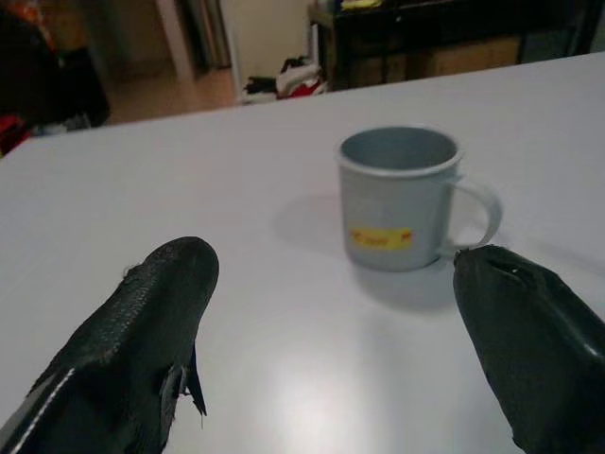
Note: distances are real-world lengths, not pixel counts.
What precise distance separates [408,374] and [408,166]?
14.9 cm

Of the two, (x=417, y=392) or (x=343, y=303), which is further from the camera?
(x=343, y=303)

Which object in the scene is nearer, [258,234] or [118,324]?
[118,324]

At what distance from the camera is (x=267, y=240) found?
1.064 feet

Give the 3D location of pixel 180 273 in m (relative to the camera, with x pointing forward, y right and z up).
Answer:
(0.078, -0.025, -0.009)

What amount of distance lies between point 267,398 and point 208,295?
0.14 m

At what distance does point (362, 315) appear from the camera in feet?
0.82

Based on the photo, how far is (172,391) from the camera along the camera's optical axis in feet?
0.24

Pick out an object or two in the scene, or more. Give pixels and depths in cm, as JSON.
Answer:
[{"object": "mug", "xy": [403, 200], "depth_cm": 23.5}]

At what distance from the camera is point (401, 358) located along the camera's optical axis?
0.22 metres

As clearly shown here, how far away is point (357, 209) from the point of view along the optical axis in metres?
0.25

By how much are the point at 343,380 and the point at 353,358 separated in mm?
15

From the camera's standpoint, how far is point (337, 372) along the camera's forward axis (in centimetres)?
21.7

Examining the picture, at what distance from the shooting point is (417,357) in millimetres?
218

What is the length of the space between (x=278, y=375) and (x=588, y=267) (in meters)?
0.22

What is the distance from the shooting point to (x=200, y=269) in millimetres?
87

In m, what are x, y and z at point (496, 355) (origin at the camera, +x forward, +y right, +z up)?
(0.082, 0.041, -0.027)

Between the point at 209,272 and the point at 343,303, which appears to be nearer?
the point at 209,272
